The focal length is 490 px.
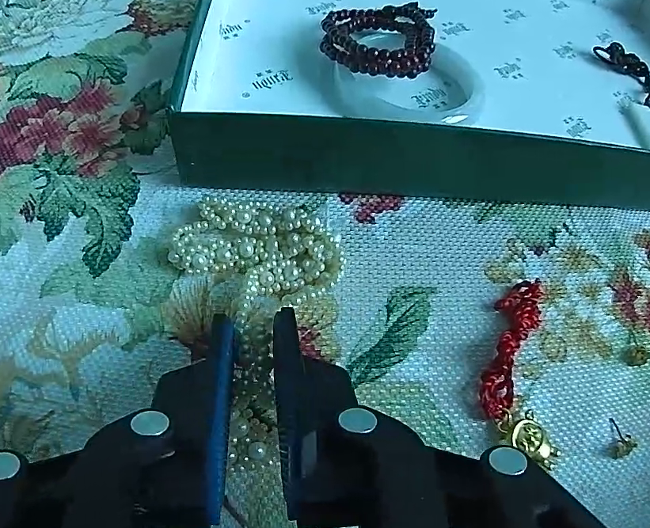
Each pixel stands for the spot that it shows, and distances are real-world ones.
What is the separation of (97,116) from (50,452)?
0.143 m

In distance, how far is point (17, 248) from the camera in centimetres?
14.9

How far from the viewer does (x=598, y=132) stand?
0.211m

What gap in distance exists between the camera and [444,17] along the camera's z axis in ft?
0.840

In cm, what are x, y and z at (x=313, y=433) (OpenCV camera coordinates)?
(-0.1, 2.9, 7.9)

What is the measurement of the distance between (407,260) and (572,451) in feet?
0.281

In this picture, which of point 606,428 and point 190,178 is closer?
point 606,428

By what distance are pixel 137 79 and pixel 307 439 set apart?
19.1 centimetres

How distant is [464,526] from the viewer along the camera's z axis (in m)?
0.070

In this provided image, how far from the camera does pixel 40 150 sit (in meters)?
0.175

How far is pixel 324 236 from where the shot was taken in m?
0.161

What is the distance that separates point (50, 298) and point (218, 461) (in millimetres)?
101

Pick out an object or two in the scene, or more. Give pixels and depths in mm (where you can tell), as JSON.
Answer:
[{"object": "pearl necklace", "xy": [257, 245]}, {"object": "green box", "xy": [408, 157], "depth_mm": 159}]

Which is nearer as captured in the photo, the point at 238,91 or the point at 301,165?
the point at 301,165

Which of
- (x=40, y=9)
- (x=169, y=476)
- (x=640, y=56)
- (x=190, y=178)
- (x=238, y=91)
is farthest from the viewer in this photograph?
(x=640, y=56)

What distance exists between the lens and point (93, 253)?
0.152 meters

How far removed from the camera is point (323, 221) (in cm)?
16.7

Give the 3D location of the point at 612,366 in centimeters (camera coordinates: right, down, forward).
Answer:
(10.2, 3.8, 14.7)
